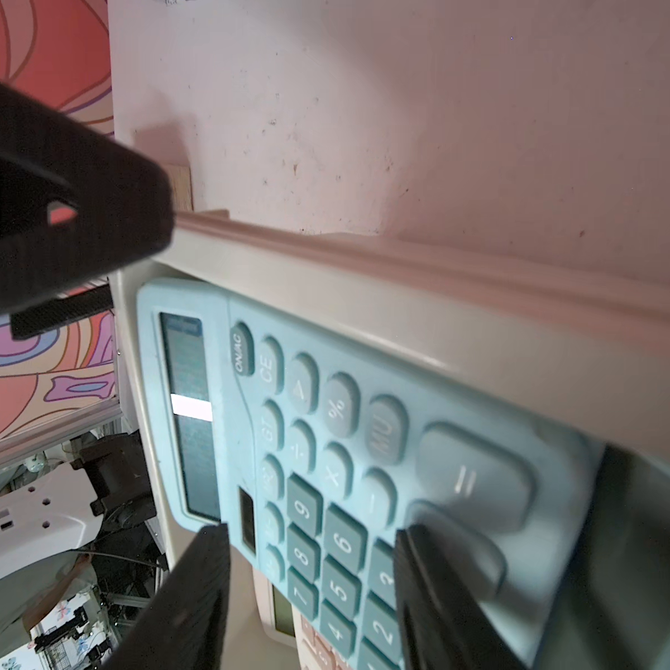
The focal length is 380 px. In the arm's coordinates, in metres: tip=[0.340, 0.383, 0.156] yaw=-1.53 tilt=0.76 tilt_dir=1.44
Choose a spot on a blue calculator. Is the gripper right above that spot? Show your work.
Blue calculator: at (323, 418)
Spot straight below the gripper: (360, 513)
Offset right in the picture ≈ -0.012 m
Offset up in the picture ≈ 0.025 m
Picture right, in the arm's axes = (cos(yaw), sin(yaw)) = (cos(-1.53), sin(-1.53)) = (0.041, -0.999)
Picture up, in the arm's axes = (-sin(yaw), cos(yaw)) = (0.999, 0.041)
Move = offset right * picture right + offset up * picture up = -0.012 * (0.041, -0.999) + 0.025 * (0.999, 0.041) = (0.024, 0.013) m
Target = tip + move = (0.340, 0.383) + (0.024, 0.013) = (0.364, 0.396) m
Distance to move = sqrt(0.024^2 + 0.013^2) = 0.027 m
Lined up (within 0.02 m)? 0.027 >= 0.02, so no
